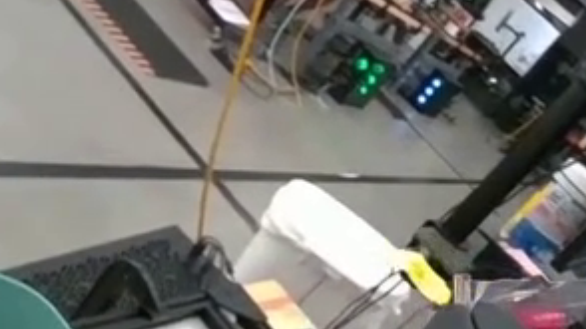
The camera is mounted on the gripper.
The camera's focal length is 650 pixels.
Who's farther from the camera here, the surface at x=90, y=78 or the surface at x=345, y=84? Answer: The surface at x=345, y=84.
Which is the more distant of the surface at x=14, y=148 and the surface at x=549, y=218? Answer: The surface at x=14, y=148.
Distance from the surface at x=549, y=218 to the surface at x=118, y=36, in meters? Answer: 2.62 metres.
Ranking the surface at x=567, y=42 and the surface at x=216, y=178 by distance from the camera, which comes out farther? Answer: The surface at x=567, y=42.
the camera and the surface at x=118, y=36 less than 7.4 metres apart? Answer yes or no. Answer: Yes.
